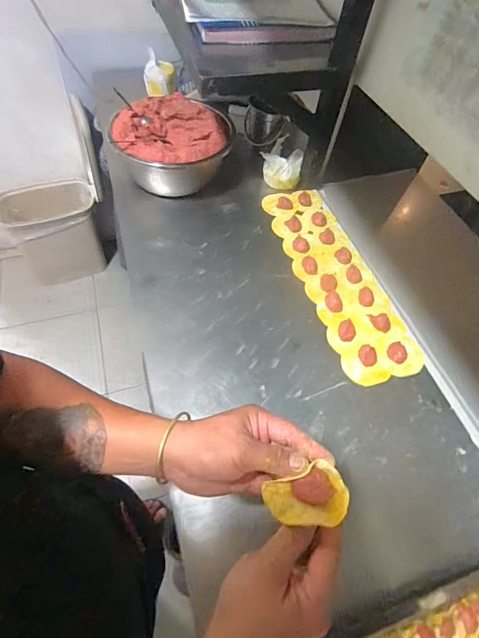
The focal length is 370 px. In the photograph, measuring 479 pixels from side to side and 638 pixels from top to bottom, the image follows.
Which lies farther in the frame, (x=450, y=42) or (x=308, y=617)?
(x=450, y=42)

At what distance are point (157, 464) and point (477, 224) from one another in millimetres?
1145

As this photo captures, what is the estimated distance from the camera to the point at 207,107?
2.728ft

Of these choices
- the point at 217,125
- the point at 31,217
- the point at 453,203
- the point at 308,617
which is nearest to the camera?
the point at 308,617

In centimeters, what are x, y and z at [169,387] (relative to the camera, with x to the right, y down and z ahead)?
(-11.8, 11.0, 62.8)

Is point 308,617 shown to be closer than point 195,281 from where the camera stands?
Yes

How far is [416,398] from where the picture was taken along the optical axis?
65.2 cm

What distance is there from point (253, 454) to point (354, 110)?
2.373 feet

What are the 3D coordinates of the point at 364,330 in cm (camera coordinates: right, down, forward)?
(23.2, 1.7, 70.4)

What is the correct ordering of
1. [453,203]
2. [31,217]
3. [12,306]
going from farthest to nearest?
[12,306] > [31,217] > [453,203]

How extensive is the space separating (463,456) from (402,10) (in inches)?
28.27

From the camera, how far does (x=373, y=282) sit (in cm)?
76.4

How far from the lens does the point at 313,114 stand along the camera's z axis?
747mm

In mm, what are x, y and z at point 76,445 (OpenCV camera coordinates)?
(-160, 120, 370)

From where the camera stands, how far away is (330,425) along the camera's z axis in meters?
0.617

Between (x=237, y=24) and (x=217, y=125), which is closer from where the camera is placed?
(x=237, y=24)

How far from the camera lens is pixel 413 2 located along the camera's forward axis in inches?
21.24

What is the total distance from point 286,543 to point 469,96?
61.0 centimetres

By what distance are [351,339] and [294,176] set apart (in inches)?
16.27

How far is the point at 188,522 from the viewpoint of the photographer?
0.542 meters

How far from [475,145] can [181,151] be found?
53.8cm

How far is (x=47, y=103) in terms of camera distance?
1146mm

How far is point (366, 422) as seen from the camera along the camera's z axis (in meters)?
0.625
